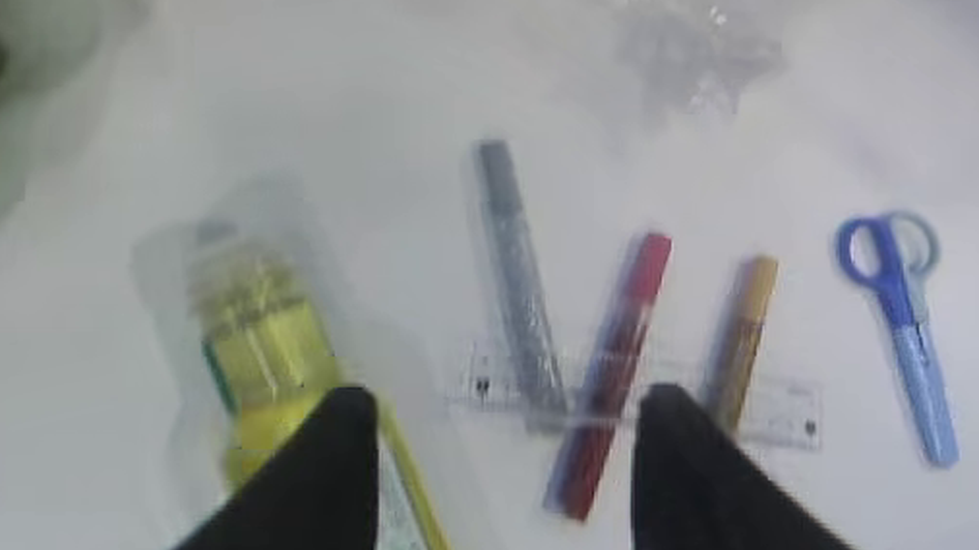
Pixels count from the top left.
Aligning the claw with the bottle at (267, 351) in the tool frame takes 0.079 m to the left and 0.090 m down.
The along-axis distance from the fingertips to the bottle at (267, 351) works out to 0.181 m.
